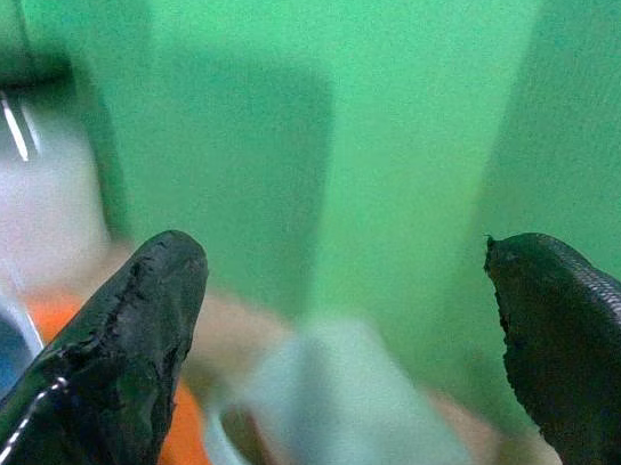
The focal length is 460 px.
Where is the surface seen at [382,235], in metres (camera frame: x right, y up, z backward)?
(0.038, -0.001, -0.240)

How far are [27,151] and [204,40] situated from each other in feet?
0.44

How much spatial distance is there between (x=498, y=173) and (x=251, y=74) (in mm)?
133

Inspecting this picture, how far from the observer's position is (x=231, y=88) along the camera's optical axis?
25.0cm

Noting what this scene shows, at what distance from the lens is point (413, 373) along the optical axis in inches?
10.44

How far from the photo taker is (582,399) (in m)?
0.07

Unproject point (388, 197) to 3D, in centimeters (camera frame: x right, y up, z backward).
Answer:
(3.9, 1.7, -22.9)

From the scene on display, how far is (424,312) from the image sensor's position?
0.24 meters

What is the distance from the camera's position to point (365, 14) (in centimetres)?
20.0

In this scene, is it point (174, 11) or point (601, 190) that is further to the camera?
point (174, 11)

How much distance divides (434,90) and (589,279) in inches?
5.64

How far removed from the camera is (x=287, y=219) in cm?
26.7

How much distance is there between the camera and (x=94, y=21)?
0.28 metres

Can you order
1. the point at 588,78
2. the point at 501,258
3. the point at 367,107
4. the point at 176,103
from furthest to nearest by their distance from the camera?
the point at 176,103
the point at 367,107
the point at 588,78
the point at 501,258

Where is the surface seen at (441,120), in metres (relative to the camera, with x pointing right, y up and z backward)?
(0.058, 0.050, -0.202)

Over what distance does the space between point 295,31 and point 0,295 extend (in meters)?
0.17

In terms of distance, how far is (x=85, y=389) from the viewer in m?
0.06

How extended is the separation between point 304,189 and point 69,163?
0.17m

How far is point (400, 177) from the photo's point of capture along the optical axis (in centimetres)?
22.2

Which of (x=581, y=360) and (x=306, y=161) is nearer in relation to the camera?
(x=581, y=360)

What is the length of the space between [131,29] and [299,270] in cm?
17.3

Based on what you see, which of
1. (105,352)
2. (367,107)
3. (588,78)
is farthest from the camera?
(367,107)

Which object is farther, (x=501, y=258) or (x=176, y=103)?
(x=176, y=103)
